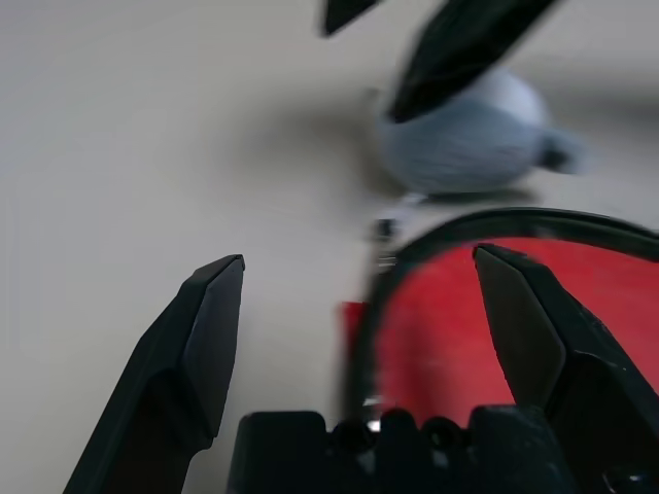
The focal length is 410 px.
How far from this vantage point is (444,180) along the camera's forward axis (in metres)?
0.22

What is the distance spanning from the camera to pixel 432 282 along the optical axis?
0.589ft

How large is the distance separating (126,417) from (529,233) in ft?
0.62

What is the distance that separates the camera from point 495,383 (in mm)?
152

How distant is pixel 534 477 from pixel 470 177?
18.0 cm

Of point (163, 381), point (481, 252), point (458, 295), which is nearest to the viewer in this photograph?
point (163, 381)

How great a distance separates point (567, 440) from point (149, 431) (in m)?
0.08

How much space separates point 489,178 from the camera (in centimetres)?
21.4

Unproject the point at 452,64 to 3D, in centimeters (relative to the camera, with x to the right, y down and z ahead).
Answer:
(4.4, -6.6, 14.4)

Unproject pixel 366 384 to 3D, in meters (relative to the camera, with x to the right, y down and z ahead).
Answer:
(0.014, 0.051, 0.152)

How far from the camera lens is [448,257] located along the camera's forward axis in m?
0.19

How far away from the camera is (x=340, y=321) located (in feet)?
0.59

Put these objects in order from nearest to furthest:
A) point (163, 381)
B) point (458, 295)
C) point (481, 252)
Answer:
point (163, 381) < point (481, 252) < point (458, 295)

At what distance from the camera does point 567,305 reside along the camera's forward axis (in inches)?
3.30

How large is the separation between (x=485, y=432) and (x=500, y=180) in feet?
0.59

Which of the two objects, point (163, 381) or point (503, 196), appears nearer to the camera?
point (163, 381)

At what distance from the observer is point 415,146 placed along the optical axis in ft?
0.69

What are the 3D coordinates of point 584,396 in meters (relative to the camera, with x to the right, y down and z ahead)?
(0.047, 0.027, 0.074)

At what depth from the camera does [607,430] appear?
69mm

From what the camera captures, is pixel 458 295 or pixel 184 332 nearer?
pixel 184 332

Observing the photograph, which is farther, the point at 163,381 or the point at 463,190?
the point at 463,190

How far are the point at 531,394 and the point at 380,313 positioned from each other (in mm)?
87

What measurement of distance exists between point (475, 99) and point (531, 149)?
0.128ft
